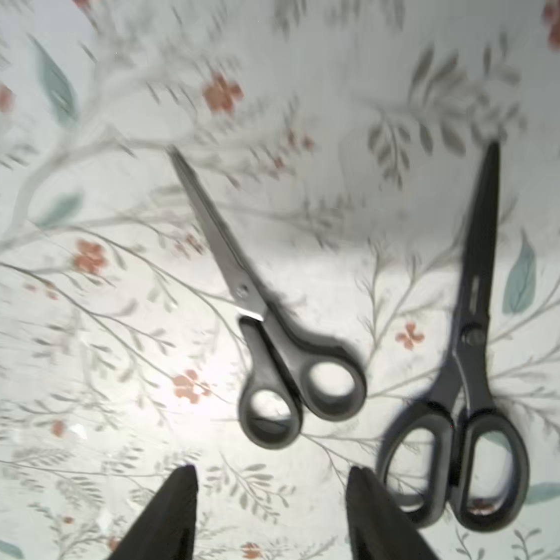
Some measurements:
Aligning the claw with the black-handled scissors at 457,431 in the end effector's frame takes 8.4 centimetres right and 3.5 centimetres down.
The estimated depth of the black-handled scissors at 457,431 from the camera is 15.6 centimetres.
